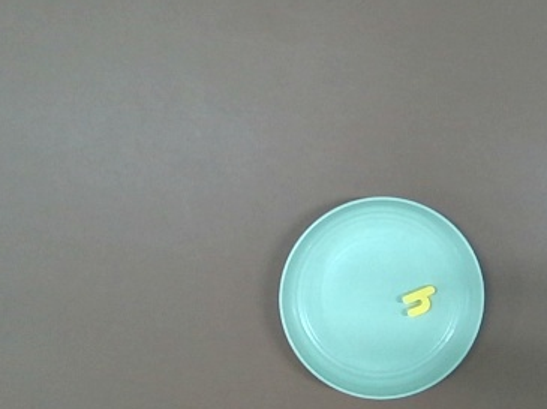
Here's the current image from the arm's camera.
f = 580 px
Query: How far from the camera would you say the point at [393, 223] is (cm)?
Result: I'd estimate 56.8 centimeters.
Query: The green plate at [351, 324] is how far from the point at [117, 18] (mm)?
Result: About 378 millimeters apart.
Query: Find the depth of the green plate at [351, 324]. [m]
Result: Estimated at 0.576 meters.
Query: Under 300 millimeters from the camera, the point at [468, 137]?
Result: no
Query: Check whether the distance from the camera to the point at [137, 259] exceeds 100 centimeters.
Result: no
